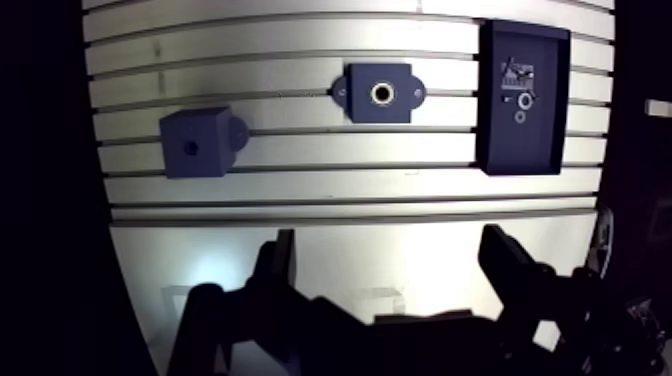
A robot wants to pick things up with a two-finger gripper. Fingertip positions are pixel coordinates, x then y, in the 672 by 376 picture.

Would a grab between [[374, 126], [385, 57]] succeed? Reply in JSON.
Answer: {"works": true}

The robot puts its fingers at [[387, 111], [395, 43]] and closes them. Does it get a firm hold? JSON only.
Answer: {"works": false, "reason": "finger_hits_object"}

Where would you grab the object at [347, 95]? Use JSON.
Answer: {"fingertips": [[370, 126], [371, 56]]}

